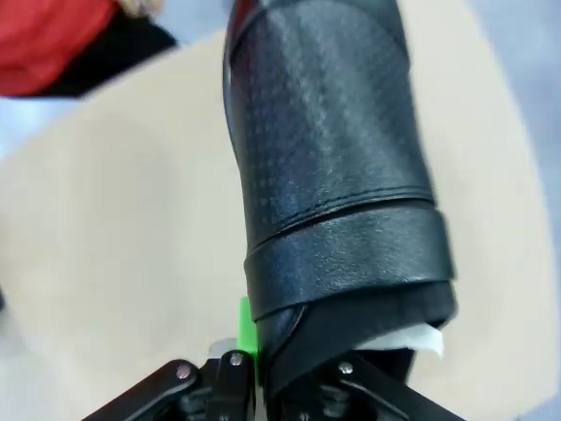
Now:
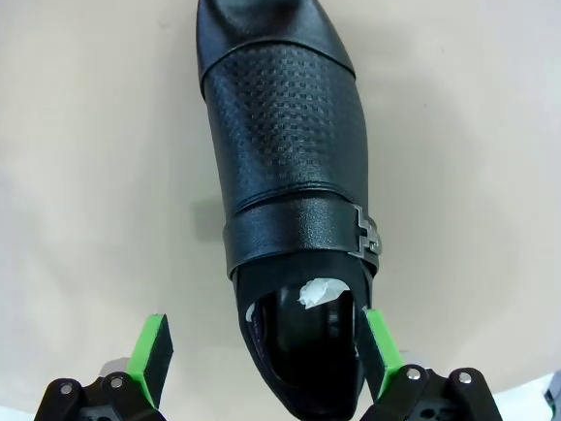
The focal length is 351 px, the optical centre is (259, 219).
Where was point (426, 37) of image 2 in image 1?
[218, 275]
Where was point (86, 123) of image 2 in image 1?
[68, 331]
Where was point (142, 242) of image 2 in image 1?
[107, 390]
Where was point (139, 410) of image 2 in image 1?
on the gripper
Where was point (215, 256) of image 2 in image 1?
hidden
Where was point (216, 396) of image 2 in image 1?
out of view
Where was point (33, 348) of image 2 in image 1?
out of view
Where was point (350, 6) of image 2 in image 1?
[173, 267]
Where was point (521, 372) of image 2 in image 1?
out of view
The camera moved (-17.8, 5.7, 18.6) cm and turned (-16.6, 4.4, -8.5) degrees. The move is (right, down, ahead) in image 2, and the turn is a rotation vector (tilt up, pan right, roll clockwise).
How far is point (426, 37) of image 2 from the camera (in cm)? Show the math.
Same point in image 1: (218, 275)
Lens distortion: too large to triangulate
Estimated depth ~ 18.2 cm
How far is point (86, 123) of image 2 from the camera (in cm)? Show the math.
Same point in image 1: (68, 331)
Lens distortion: too large to triangulate
Estimated depth ~ 22.1 cm
